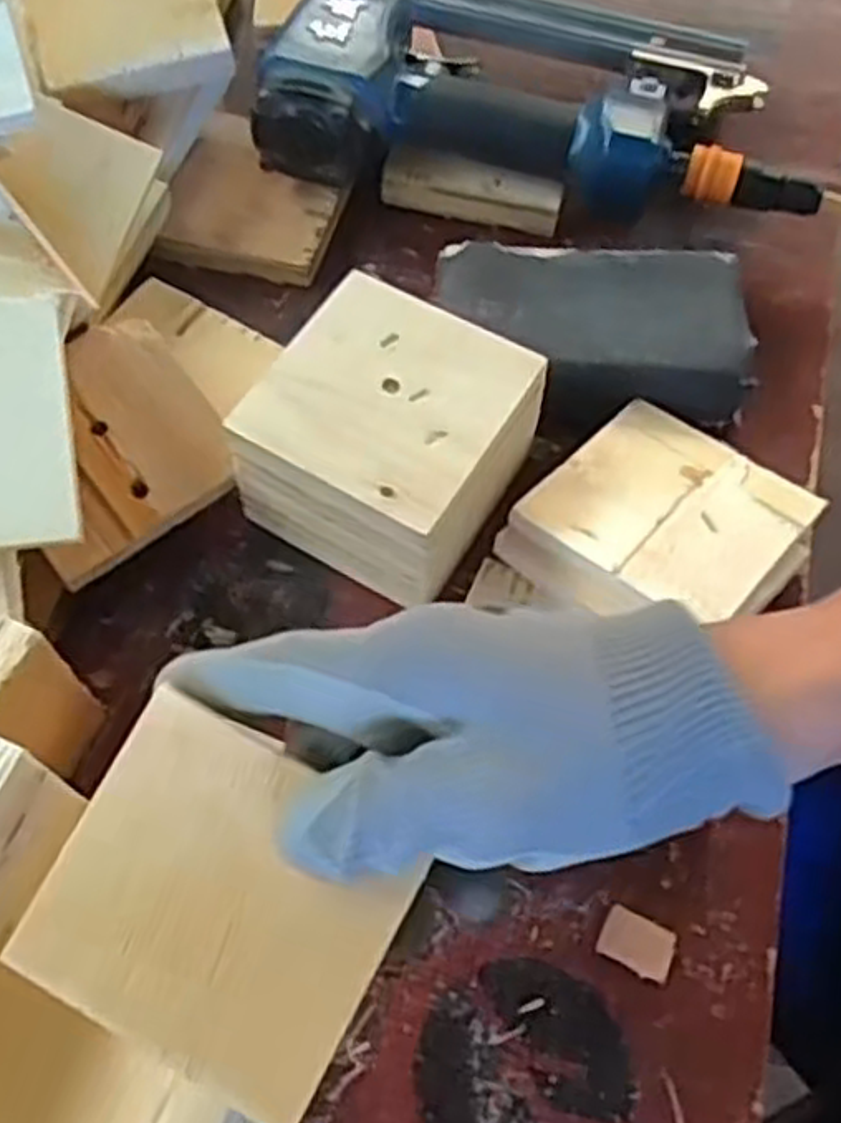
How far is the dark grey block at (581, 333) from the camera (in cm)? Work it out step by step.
Opposite edges: (435, 305), (746, 317)
True size ≈ 14.1 cm
Apparent size = sqrt((746 - 435)^2 + (317 - 305)^2) = 311 px
Focal length ≈ 1060 px
Distance from the camera = focal length * true size / apparent size = 1060 * 14.1 / 311 = 48.1 cm
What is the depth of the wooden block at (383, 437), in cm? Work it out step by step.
Opposite edges: (446, 311), (306, 556)
True size ≈ 11.4 cm
Apparent size = sqrt((446 - 306)^2 + (556 - 311)^2) = 282 px
Distance from the camera = focal length * true size / apparent size = 1060 * 11.4 / 282 = 42.9 cm
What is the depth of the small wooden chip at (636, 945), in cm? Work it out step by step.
Opposite edges: (601, 927), (672, 964)
True size ≈ 2.8 cm
Apparent size = sqrt((672 - 601)^2 + (964 - 927)^2) = 80 px
Distance from the camera = focal length * true size / apparent size = 1060 * 2.8 / 80 = 37.1 cm
